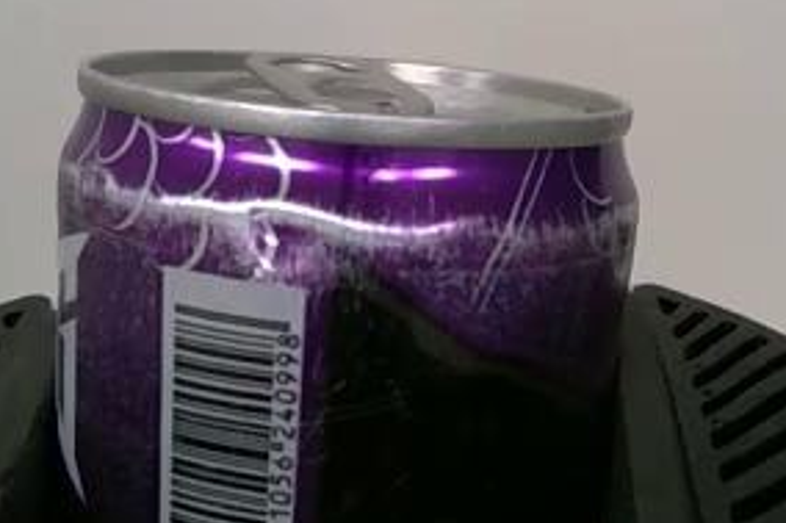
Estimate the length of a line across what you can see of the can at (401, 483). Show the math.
Actual size ≈ 5.0 cm
Endpoints: (69, 479), (600, 486)
Size in pixels = √((600 − 69)² + (486 − 479)²) = 531 px
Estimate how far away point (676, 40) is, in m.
0.294
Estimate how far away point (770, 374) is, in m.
0.105
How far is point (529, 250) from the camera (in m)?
0.090
